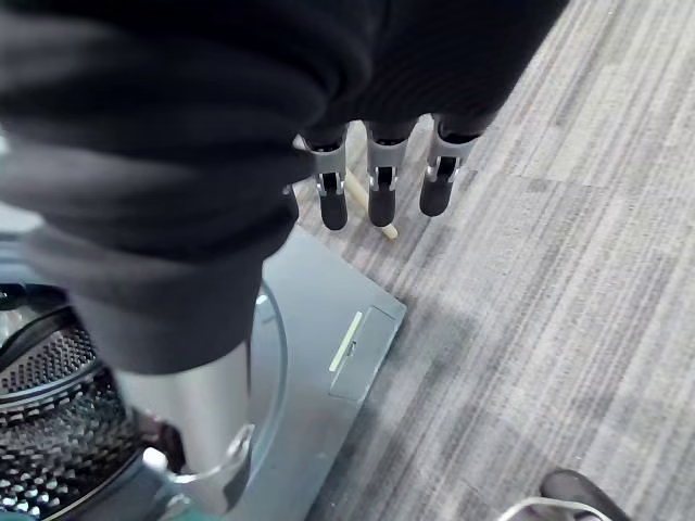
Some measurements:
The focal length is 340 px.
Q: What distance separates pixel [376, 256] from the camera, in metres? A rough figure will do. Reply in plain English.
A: The z-distance from the camera to pixel [376, 256] is 0.66 metres.
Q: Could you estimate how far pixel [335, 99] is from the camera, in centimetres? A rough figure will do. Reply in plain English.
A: The range from the camera to pixel [335, 99] is 7 centimetres.
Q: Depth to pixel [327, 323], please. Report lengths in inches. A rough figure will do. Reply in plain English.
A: Pixel [327, 323] appears at a camera distance of 16 inches.
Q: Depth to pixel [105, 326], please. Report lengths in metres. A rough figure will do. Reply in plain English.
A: The z-distance from the camera to pixel [105, 326] is 0.06 metres.
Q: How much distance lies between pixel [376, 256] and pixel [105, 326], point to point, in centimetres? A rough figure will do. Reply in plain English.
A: The 3D distance between pixel [376, 256] and pixel [105, 326] comes to 61 centimetres.
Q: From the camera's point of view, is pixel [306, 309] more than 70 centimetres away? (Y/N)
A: N
